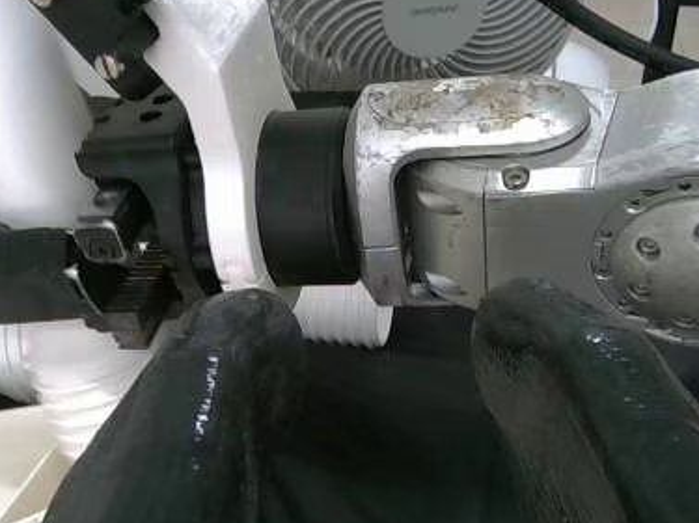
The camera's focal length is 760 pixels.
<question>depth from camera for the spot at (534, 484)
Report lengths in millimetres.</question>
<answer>81 mm</answer>
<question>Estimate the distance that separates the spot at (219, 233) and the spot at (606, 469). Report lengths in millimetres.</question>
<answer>128 mm</answer>
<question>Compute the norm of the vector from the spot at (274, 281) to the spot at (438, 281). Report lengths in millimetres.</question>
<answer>41 mm</answer>
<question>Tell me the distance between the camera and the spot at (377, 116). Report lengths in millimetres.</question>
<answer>182 mm</answer>
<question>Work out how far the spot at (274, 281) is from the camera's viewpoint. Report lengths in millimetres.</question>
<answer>190 mm</answer>
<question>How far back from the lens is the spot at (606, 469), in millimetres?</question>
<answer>64 mm</answer>
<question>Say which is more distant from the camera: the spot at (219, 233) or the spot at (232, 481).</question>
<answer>the spot at (219, 233)</answer>
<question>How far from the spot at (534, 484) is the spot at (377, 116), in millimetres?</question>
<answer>117 mm</answer>
